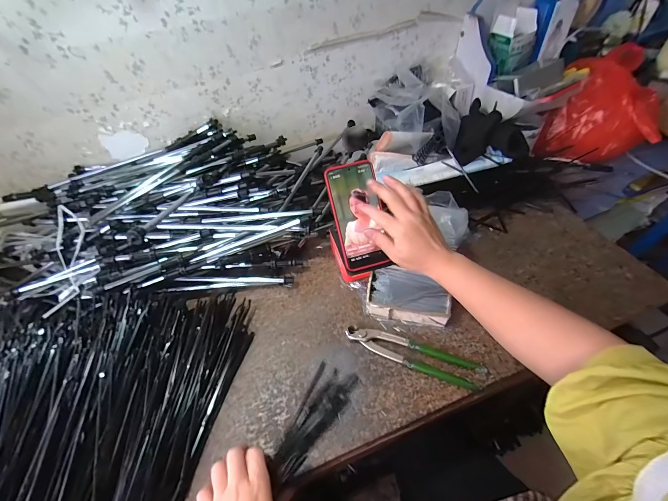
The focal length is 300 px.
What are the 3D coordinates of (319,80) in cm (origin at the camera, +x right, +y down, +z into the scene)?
(-3.4, -39.4, 70.3)

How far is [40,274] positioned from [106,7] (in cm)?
47.8

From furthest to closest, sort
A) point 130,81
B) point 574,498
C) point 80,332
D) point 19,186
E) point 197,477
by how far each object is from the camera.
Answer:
point 19,186 → point 130,81 → point 80,332 → point 197,477 → point 574,498

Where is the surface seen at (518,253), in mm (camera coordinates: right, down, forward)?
(338, 6, 556)

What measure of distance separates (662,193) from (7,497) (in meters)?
1.507

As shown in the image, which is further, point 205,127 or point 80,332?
point 205,127

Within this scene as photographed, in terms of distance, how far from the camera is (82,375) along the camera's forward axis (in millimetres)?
385

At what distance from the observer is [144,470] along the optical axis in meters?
0.357

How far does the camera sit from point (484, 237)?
58.8cm

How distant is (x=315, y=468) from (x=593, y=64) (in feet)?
3.253

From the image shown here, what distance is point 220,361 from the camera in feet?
1.496

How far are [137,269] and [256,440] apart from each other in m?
0.333

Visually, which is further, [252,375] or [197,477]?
[252,375]

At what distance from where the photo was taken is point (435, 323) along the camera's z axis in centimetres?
47.1

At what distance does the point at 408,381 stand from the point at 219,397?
0.884 ft

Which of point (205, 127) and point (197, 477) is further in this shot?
point (205, 127)

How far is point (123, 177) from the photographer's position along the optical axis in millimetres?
600

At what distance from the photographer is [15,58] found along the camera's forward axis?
0.508 metres

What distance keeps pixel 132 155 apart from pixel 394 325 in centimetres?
66.6

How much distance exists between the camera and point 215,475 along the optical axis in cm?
34.3

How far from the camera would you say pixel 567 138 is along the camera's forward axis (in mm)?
732

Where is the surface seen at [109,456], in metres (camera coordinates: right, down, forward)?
(-0.262, 0.240, 0.354)

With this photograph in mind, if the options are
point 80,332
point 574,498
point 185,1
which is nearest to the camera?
point 574,498
